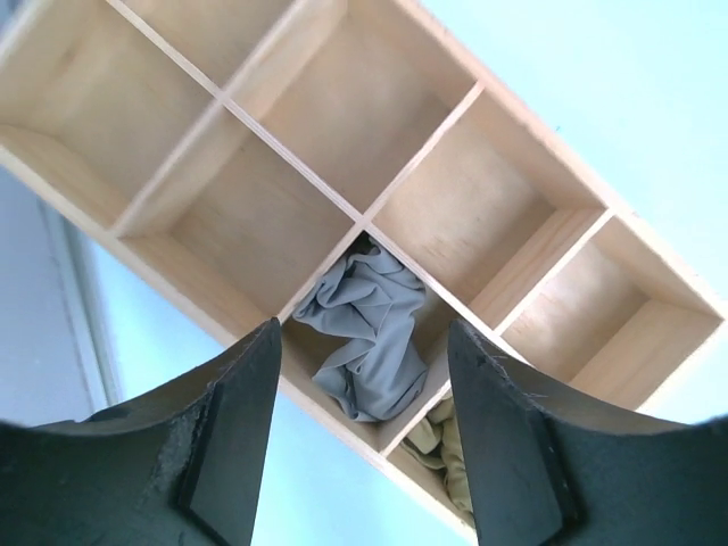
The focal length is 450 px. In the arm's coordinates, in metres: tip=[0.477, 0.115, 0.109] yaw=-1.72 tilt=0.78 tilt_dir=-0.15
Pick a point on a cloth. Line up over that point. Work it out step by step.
Cloth: pixel (365, 302)
Going straight down, the gripper lands at: (364, 303)
Offset right in the image ~ 0.001 m
Offset up in the image ~ 0.001 m
Image right, in the arm's axes = (cos(yaw), sin(yaw)) = (cos(-1.72), sin(-1.72)) = (-0.149, -0.989)
Image up, in the arm's axes = (-sin(yaw), cos(yaw)) = (0.989, -0.149)
Move = offset right * image right + offset up * image up = 0.001 * (-0.149, -0.989) + 0.001 * (0.989, -0.149) = (0.001, -0.001) m
New position = tip + move = (0.477, 0.115) + (0.001, -0.001) = (0.478, 0.114) m
Distance to move = sqrt(0.001**2 + (-0.001)**2) = 0.001 m
Already lined up (within 0.02 m)? 0.001 < 0.02, so yes
